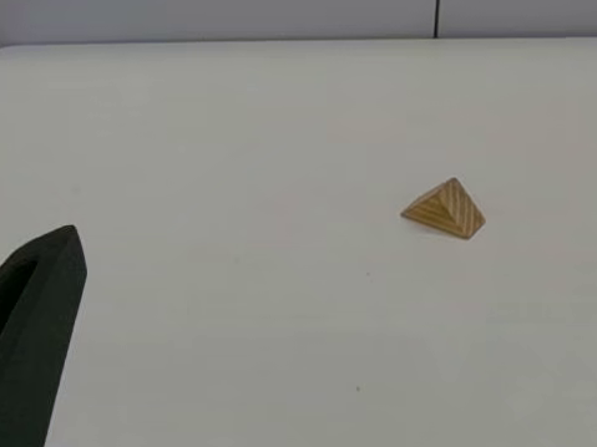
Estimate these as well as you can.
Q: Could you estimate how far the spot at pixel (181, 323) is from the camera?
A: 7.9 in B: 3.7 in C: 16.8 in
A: C
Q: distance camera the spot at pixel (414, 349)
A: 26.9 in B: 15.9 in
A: B
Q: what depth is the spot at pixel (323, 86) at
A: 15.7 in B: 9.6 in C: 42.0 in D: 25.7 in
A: D
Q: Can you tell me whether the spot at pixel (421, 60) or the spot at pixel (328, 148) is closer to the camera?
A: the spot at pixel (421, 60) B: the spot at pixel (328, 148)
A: B
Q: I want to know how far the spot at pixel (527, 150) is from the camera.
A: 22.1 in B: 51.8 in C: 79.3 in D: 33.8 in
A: A
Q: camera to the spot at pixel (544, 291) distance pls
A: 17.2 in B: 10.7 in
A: A
